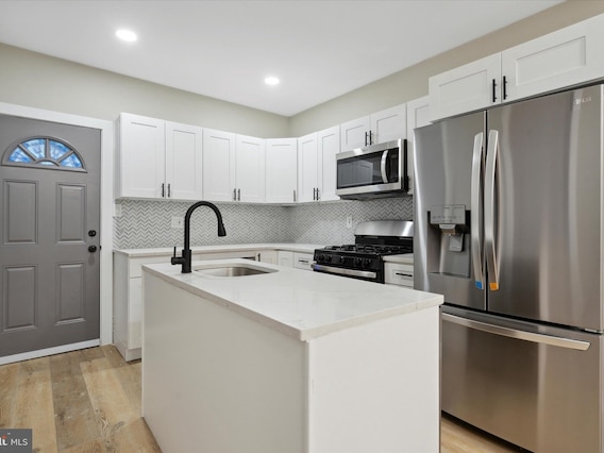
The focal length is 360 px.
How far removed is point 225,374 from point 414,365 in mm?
603

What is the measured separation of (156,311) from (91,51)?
2.43m

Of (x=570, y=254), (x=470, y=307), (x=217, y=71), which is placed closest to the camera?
(x=570, y=254)

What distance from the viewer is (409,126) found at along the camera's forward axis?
2.96 metres

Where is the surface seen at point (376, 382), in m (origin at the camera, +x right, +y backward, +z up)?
(0.21, -0.98, -0.43)

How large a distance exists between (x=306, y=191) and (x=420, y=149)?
6.21 feet

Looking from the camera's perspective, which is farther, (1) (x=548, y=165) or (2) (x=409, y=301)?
(1) (x=548, y=165)

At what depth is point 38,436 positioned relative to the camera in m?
1.93

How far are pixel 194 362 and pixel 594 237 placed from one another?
1.78 meters

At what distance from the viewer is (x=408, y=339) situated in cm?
108

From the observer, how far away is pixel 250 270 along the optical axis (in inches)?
80.4

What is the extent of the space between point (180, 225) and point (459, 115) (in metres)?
2.89

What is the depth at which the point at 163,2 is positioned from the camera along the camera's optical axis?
7.71ft

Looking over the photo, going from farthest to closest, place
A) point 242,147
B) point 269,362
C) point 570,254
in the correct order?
point 242,147 > point 570,254 > point 269,362

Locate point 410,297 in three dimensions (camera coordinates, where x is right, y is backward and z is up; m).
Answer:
(0.35, -1.17, -0.23)

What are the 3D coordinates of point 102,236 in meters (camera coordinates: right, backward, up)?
(-1.87, -3.34, -0.09)

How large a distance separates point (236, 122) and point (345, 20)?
2.03 metres

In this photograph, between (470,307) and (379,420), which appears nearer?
(379,420)

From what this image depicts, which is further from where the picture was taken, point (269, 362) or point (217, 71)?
point (217, 71)

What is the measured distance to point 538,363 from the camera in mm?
1738

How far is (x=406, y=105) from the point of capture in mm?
2983

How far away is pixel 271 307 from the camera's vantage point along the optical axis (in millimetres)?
1025

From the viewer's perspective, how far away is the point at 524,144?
176 centimetres
